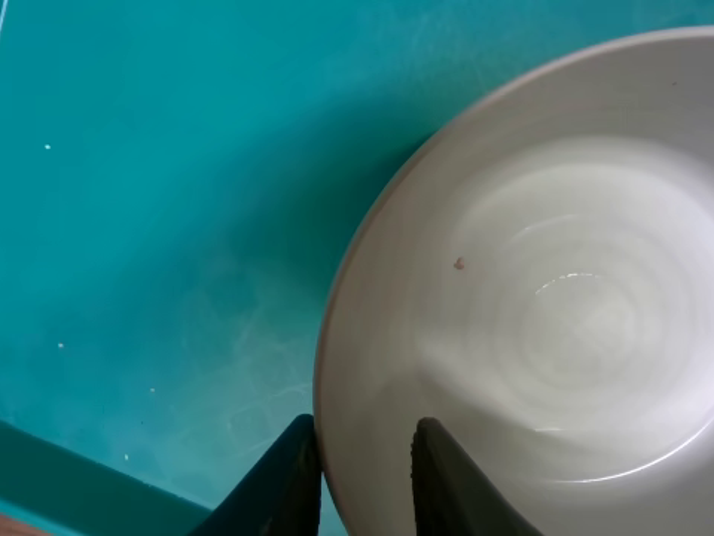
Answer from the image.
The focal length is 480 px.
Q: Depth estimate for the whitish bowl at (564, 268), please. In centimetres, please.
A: approx. 11.8 cm
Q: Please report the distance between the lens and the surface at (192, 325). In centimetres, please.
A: approx. 13.9 cm
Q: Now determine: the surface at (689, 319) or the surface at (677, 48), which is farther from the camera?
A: the surface at (689, 319)
